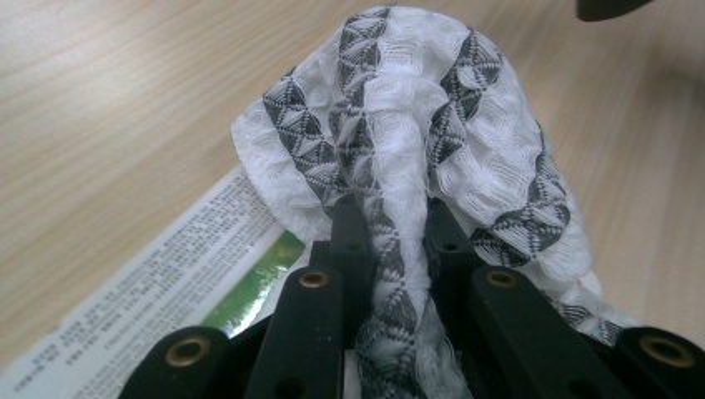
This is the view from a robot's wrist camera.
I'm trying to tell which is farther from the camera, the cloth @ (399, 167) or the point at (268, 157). The point at (268, 157), by depth.
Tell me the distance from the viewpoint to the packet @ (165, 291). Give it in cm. I'd estimate 11.2 cm.
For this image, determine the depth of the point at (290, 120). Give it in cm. It's about 10.0 cm away.
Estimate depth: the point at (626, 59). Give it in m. I'd say 0.206 m.
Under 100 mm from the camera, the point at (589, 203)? no
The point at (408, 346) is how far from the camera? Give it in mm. Maybe 68 mm.
